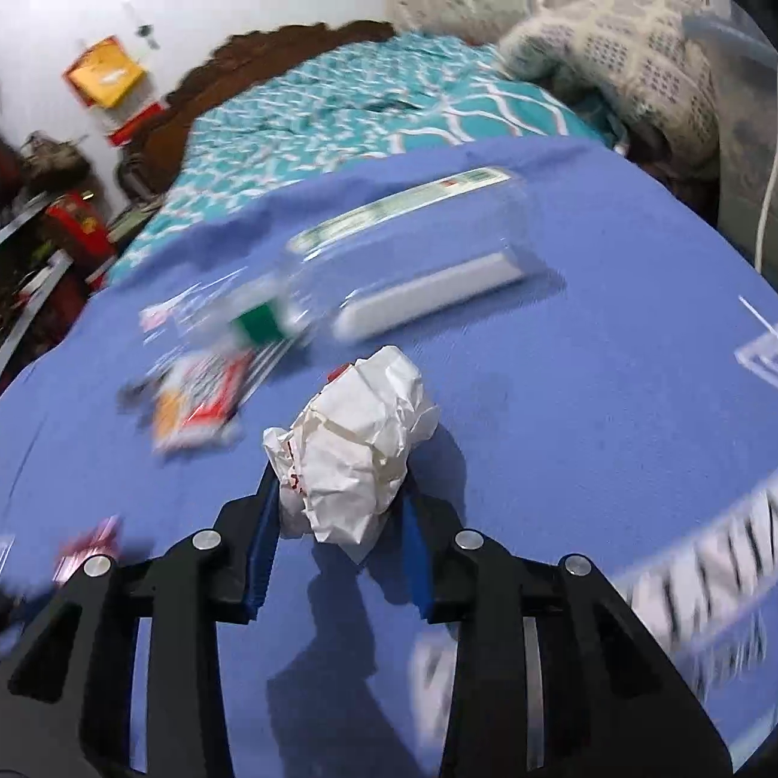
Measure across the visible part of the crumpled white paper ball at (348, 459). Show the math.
True span ≈ 5.4 cm
Edge pixels: (292, 516), (423, 386)
Apparent span = √((423 - 292)² + (516 - 386)²) = 185 px
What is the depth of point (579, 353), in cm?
14.1
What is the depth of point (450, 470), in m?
0.135
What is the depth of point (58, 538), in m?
0.196
